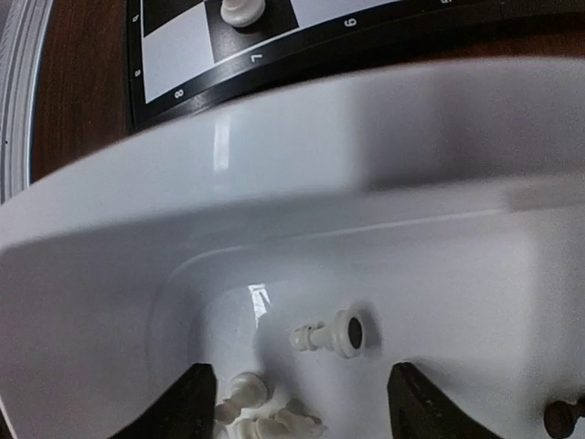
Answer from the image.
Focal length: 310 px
Measured sideways from the fingers, the position of the white pawn @ column 342, row 336 is 0.5 inches to the right.
To line the gripper up with the white pawn @ column 342, row 336 in its own frame, it must move 0.7 inches up.
